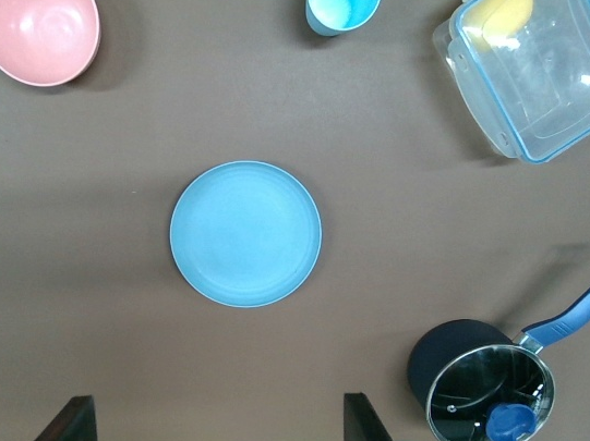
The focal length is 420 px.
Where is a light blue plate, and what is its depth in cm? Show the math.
Location: (244, 234)
Opposite edges: (170, 234), (321, 234)
Size in the image = 321 − 170 = 151 px
True size ≈ 20.4 cm
Distance from the camera = focal length × true size / size in the image = 420 × 20.4 / 151 = 56.7 cm
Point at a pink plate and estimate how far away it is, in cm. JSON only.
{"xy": [39, 29], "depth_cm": 50.5}
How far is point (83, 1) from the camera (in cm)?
49.1
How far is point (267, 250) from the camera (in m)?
0.588
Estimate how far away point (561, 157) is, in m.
0.564
